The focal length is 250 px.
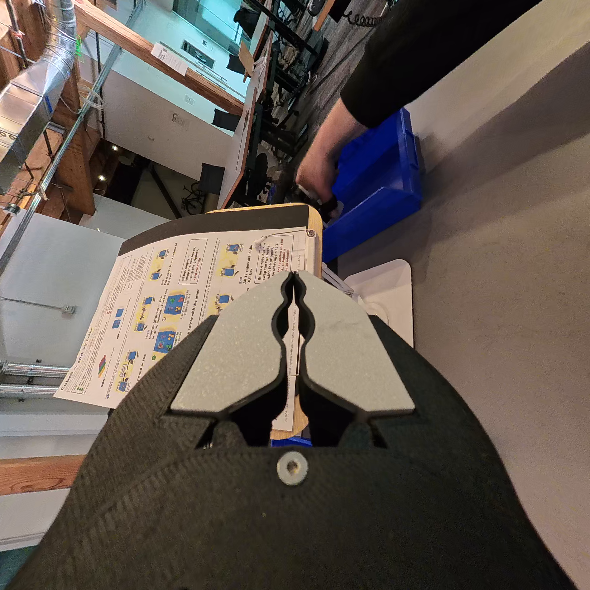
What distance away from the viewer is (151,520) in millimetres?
43

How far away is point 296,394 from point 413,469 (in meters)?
0.270

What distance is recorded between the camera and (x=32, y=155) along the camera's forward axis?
3908 mm

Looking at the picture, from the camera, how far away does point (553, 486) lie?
0.230m

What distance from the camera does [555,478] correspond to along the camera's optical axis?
230 millimetres

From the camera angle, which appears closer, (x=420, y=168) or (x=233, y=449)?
(x=233, y=449)

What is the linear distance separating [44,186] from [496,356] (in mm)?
5468

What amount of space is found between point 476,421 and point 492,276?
1.060 feet

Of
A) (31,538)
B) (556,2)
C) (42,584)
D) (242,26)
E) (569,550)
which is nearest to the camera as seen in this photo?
(42,584)

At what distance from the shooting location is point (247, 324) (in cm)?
9.0

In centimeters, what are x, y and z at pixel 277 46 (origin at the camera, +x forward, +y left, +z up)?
(332.2, 23.9, 330.2)

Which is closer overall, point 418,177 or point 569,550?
point 569,550

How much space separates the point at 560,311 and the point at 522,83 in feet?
1.012

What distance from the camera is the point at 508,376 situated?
27.5 centimetres

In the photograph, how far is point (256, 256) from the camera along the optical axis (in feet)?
1.270

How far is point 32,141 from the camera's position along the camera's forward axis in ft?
8.919

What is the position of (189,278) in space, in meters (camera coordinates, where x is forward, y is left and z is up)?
(0.398, 0.167, 0.026)

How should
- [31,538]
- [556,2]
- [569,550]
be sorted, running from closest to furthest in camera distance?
[569,550], [556,2], [31,538]

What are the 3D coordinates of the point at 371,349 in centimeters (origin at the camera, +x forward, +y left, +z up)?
(8.0, -2.4, -1.7)

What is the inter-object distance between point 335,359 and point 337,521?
0.129 feet

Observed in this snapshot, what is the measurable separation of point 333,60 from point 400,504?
4.038 m

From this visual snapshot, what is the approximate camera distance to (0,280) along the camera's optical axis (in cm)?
332.8
